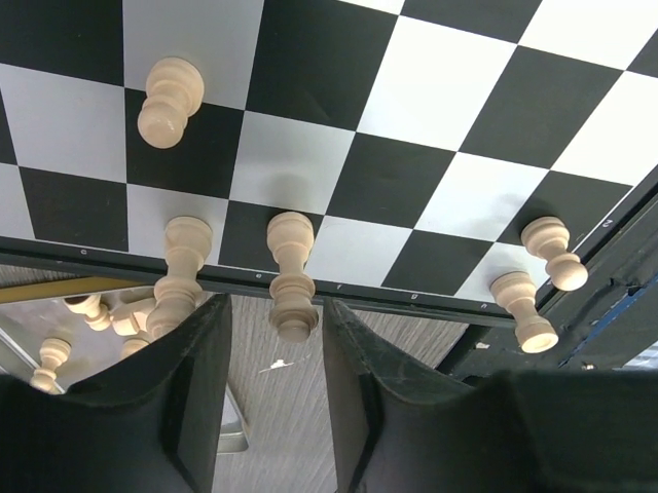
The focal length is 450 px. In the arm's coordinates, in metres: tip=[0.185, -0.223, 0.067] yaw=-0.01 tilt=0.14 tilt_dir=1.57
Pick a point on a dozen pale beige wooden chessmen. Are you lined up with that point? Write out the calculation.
Dozen pale beige wooden chessmen: pixel (290, 226)
Where the gripper would land: (273, 302)
Gap right in the picture ≈ 0.006 m
Gap up in the picture ≈ 0.012 m
Picture right, in the arm's axes = (cos(yaw), sin(yaw)) = (cos(-0.01), sin(-0.01)) = (1.000, -0.010)
Picture up, in the arm's axes = (-sin(yaw), cos(yaw)) = (0.010, 1.000)
Move = gap right · picture right + gap up · picture up = 0.006 · (1.000, -0.010) + 0.012 · (0.010, 1.000) = (0.006, 0.012) m
New position = tip + move = (0.185, -0.223) + (0.006, 0.012) = (0.191, -0.211) m
Distance to move = √(0.006² + 0.012²) = 0.013 m
Lined up (within 0.02 m)? 0.013 < 0.02, so yes
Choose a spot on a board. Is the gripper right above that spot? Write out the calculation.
Board: pixel (423, 120)
Where the gripper would land: (273, 302)
Gap right in the picture ≈ 0.046 m
Gap up in the picture ≈ 0.050 m
Picture right, in the arm's axes = (cos(yaw), sin(yaw)) = (cos(-0.01), sin(-0.01)) = (1.000, -0.010)
Picture up, in the arm's axes = (-sin(yaw), cos(yaw)) = (0.010, 1.000)
Move = gap right · picture right + gap up · picture up = 0.046 · (1.000, -0.010) + 0.050 · (0.010, 1.000) = (0.046, 0.050) m
New position = tip + move = (0.185, -0.223) + (0.046, 0.050) = (0.231, -0.173) m
Distance to move = √(0.046² + 0.050²) = 0.068 m
Lined up (within 0.02 m)? 0.068 ≥ 0.02, so no
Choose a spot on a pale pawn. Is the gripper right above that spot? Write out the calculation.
Pale pawn: pixel (514, 290)
Where the gripper would land: (273, 302)
Gap right in the picture ≈ 0.100 m
Gap up in the picture ≈ -0.024 m, ignoring height (the point only appears above the landing spot because of the viewpoint)
Picture right, in the arm's axes = (cos(yaw), sin(yaw)) = (cos(-0.01), sin(-0.01)) = (1.000, -0.010)
Picture up, in the arm's axes = (-sin(yaw), cos(yaw)) = (0.010, 1.000)
Move = gap right · picture right + gap up · picture up = 0.100 · (1.000, -0.010) + (-0.024) · (0.010, 1.000) = (0.100, -0.025) m
New position = tip + move = (0.185, -0.223) + (0.100, -0.025) = (0.285, -0.248) m
Distance to move = √(0.100² + (-0.025)²) = 0.103 m
Lined up (within 0.02 m)? 0.103 ≥ 0.02, so no
